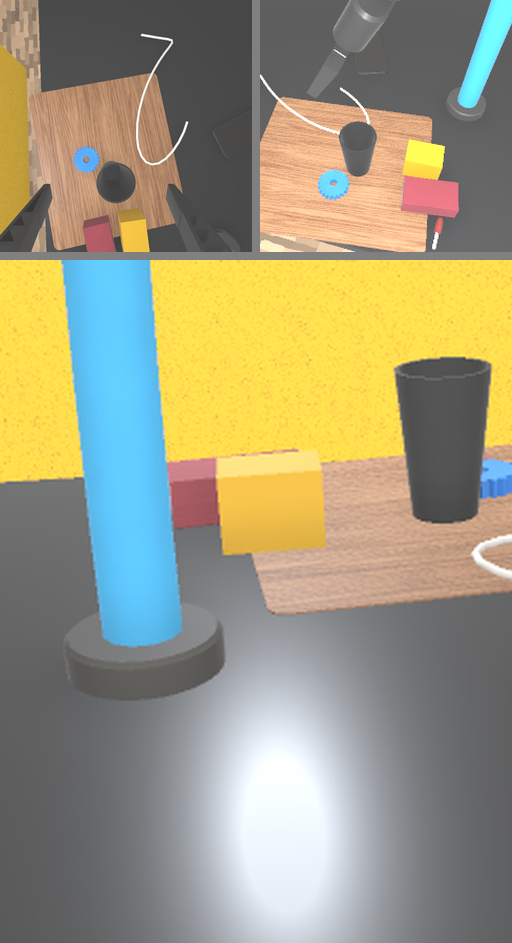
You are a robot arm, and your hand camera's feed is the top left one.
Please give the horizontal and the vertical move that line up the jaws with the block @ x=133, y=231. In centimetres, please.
right: 5.0 centimeters, down: 22.8 centimeters

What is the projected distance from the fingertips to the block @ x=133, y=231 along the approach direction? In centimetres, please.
13.3 centimeters

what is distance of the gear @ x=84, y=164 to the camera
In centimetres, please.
38.4 centimeters

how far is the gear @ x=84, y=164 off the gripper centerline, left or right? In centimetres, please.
left: 5.4 centimeters

